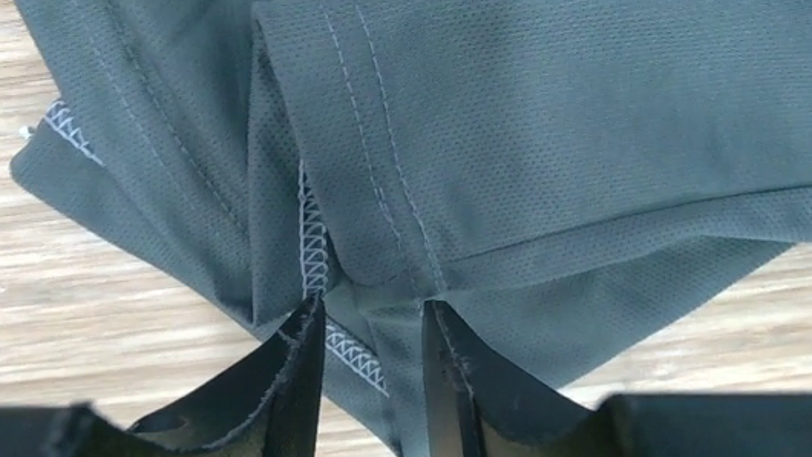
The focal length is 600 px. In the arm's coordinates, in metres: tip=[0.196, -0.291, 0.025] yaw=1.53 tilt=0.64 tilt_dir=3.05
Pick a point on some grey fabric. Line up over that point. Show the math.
Grey fabric: at (567, 98)
Spot straight below the gripper: (376, 306)
Error right in the image ~ 0.044 m
Error up in the image ~ 0.052 m
Image right, in the arm's axes = (cos(yaw), sin(yaw)) = (cos(1.53), sin(1.53)) = (0.041, 0.999)
Image up, in the arm's axes = (-sin(yaw), cos(yaw)) = (-0.999, 0.041)
Move = error right * image right + error up * image up = 0.044 * (0.041, 0.999) + 0.052 * (-0.999, 0.041) = (-0.050, 0.046) m
Target = tip + move = (0.196, -0.291) + (-0.050, 0.046) = (0.146, -0.245) m
Length of the move = sqrt((-0.050)**2 + 0.046**2) = 0.068 m
Lined up already (within 0.02 m)? 0.068 >= 0.02, so no
